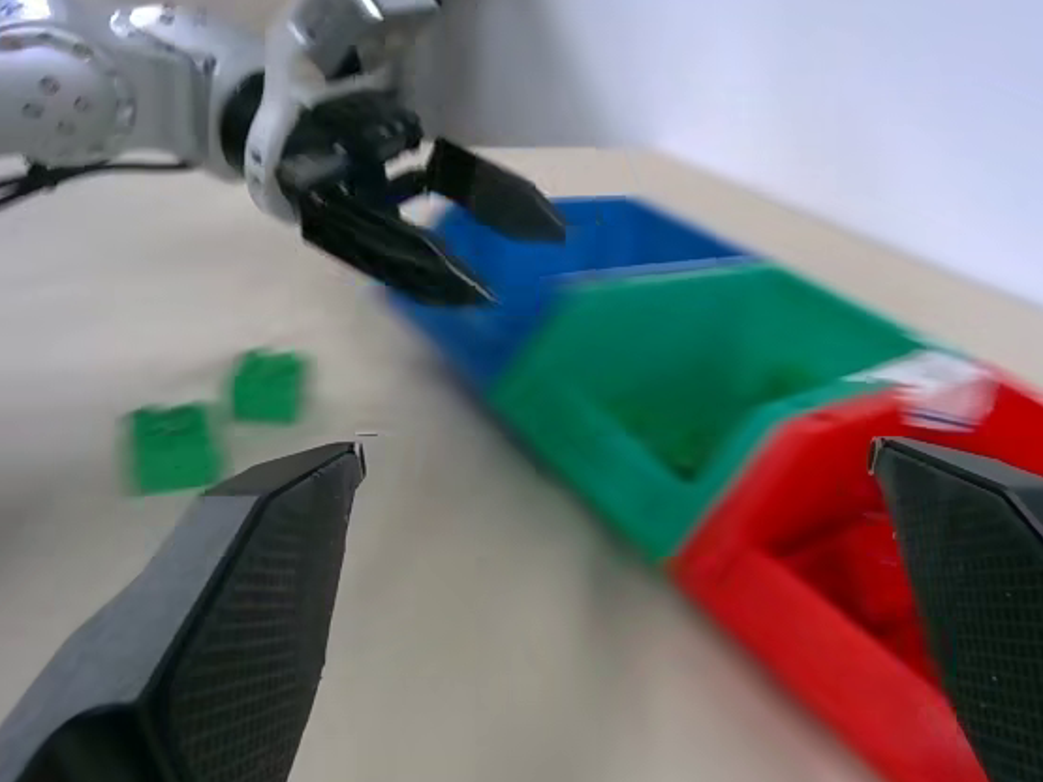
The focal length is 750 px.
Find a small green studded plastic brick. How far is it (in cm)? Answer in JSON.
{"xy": [267, 378], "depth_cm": 33.3}
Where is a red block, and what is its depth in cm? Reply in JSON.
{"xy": [856, 636], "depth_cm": 22.1}
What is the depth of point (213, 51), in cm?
29.8
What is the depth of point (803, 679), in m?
0.229
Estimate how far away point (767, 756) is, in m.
0.217
